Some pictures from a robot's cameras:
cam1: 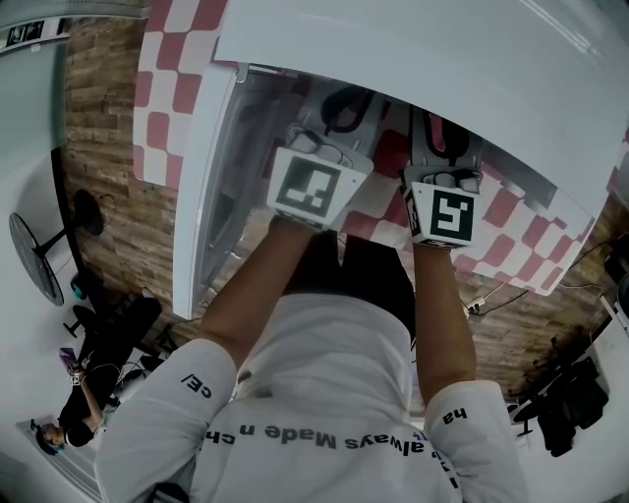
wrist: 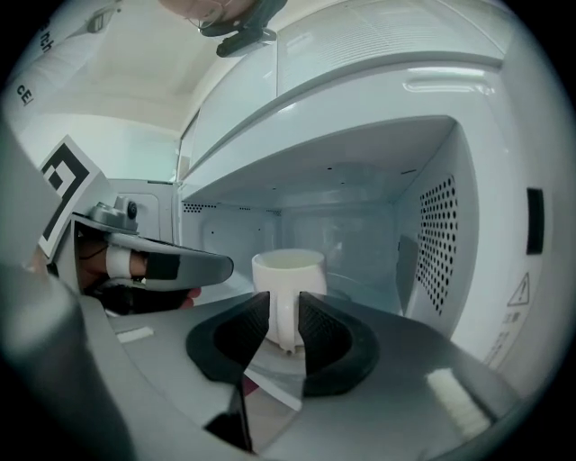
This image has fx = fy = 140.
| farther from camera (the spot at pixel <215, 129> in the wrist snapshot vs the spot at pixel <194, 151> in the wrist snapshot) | The spot at pixel <194, 151> in the wrist snapshot. |
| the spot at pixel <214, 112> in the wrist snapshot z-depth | 90 centimeters. |
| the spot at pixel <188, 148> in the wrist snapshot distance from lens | 184 centimeters. |
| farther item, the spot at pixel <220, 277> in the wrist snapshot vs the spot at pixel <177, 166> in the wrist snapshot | The spot at pixel <177, 166> in the wrist snapshot. |
